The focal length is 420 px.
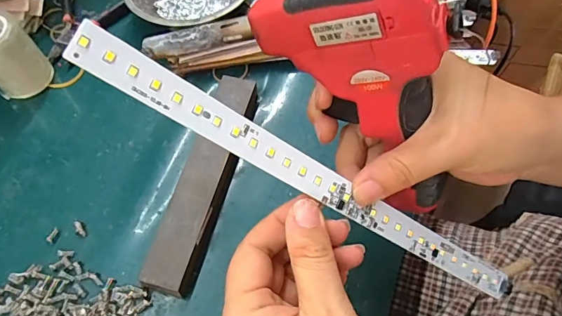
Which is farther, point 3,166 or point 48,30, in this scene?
point 48,30

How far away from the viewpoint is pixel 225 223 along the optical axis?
34.3cm

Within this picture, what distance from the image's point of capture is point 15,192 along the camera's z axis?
35.6 cm

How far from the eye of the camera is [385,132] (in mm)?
228

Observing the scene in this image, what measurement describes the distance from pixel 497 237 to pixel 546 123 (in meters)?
0.254

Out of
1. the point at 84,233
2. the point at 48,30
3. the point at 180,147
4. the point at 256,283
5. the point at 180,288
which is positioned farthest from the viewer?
the point at 48,30

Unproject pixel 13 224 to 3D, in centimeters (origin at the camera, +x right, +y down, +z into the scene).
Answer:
(-21.4, 5.3, 34.2)

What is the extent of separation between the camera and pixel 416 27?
0.589 feet

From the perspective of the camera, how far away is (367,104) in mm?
219

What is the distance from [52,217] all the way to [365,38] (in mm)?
289

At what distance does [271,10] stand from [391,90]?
0.228ft

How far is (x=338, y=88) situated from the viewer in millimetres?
219

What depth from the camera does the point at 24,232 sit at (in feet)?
1.107

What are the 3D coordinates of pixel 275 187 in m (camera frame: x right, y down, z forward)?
(-0.005, 0.025, 0.358)

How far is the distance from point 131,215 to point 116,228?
0.047ft

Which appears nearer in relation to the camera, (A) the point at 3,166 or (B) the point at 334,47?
(B) the point at 334,47

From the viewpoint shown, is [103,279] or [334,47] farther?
[103,279]

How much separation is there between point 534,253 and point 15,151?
479 mm

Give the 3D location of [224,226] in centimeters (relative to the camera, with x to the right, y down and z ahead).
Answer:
(-4.5, 5.5, 34.1)

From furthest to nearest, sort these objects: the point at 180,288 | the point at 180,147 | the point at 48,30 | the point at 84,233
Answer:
the point at 48,30 → the point at 180,147 → the point at 84,233 → the point at 180,288

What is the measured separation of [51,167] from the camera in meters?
0.368

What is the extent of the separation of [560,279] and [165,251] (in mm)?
308

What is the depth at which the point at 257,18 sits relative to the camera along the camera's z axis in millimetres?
206
